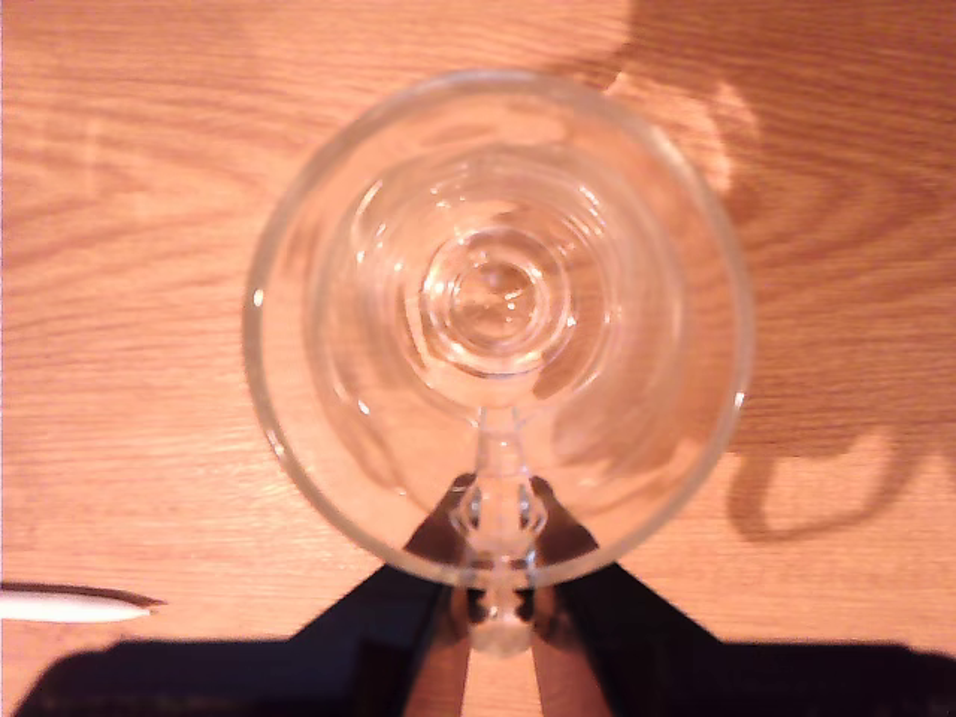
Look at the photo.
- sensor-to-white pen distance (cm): 21.3
